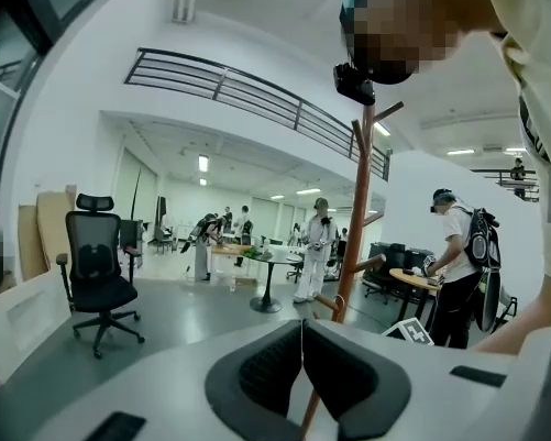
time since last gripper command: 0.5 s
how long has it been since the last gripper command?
it's been 0.5 s since the last gripper command.
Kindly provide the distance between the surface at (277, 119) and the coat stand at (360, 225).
3.53 m
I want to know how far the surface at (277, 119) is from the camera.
3.20 m
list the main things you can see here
office chair, wooden stand, tables, people, backpack, railing
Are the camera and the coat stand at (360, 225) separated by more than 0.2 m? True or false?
True
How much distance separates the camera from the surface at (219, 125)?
2.61 m
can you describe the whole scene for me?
it's a bright indoor space with white walls, a grey-green floor and a railed upper level. several people are standing around tables, some wearing headgear or backpacks. a black office chair is on the left, a brown wooden stand is near the middle, and dark gripper jaws show at the bottom.
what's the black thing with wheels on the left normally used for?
sitting at a desk
